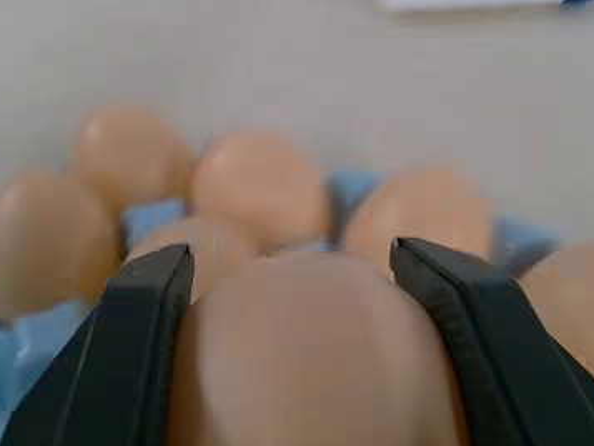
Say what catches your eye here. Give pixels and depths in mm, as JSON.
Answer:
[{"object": "egg", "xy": [320, 433], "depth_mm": 65}]

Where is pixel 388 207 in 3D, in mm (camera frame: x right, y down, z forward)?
(27, -5, 196)

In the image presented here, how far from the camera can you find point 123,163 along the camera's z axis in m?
0.21

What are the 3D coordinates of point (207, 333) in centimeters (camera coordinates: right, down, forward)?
(-1.0, 1.3, 7.5)

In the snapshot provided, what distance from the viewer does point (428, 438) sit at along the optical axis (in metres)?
0.07

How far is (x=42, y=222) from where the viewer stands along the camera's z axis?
0.18 metres

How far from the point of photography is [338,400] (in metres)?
0.07

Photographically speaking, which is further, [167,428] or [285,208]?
[285,208]

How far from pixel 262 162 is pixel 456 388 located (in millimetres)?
142

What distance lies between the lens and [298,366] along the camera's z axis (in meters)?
0.07

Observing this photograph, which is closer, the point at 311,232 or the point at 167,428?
the point at 167,428

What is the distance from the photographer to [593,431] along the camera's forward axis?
0.198 feet

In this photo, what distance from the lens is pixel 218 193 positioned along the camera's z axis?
7.96 inches

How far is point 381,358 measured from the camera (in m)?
0.07

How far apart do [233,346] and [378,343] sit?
0.02m

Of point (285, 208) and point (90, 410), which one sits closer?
point (90, 410)

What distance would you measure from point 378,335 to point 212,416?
20mm

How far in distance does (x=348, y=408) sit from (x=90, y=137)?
0.17 meters
